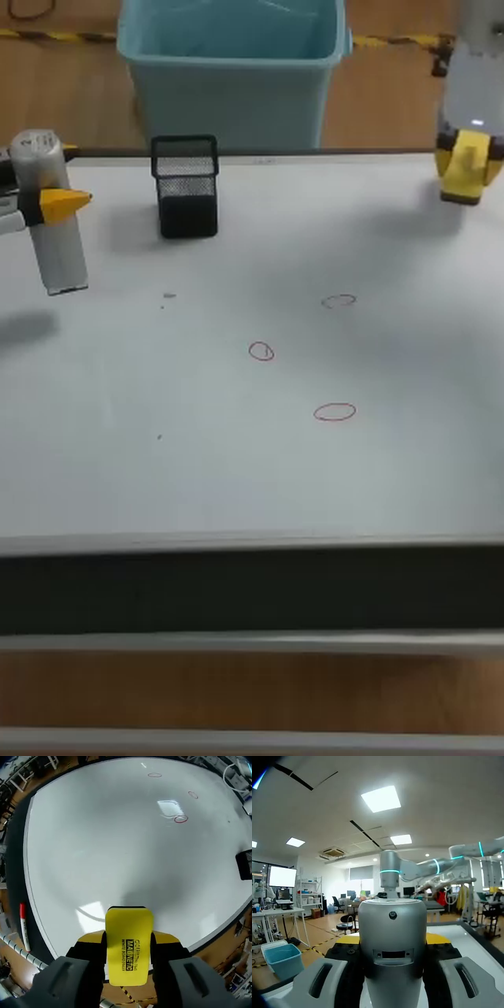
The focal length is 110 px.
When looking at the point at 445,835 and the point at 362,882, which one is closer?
the point at 445,835

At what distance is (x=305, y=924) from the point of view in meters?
2.911

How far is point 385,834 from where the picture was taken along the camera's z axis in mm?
2973

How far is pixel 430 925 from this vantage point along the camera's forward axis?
26.99 inches

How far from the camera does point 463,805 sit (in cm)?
130.6

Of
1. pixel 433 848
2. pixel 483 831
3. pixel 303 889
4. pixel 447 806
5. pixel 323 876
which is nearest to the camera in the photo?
pixel 447 806

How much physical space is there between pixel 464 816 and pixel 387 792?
1802mm

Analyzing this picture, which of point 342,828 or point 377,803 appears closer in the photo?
point 377,803

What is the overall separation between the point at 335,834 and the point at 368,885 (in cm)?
324.2

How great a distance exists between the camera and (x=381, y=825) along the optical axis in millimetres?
2536

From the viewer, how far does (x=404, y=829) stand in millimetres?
2691

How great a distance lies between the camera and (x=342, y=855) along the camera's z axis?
4.575 metres

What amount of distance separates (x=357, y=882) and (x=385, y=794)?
15.389 ft

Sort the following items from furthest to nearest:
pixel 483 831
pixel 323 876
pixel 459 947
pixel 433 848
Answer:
pixel 323 876 → pixel 433 848 → pixel 483 831 → pixel 459 947

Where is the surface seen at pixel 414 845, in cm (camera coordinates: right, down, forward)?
(126.9, -132.2, 373.7)

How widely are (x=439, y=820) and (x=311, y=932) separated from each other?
4234mm

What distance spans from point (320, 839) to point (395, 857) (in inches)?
130.28

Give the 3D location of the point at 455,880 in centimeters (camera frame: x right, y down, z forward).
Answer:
(115.9, -3.7, 138.6)

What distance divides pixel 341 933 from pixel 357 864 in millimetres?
3687

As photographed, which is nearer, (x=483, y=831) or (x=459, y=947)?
(x=459, y=947)

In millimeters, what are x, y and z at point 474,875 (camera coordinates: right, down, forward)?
(4322, -350, 3610)

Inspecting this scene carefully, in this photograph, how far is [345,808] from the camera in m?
1.816

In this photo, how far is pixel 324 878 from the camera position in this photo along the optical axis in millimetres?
5142
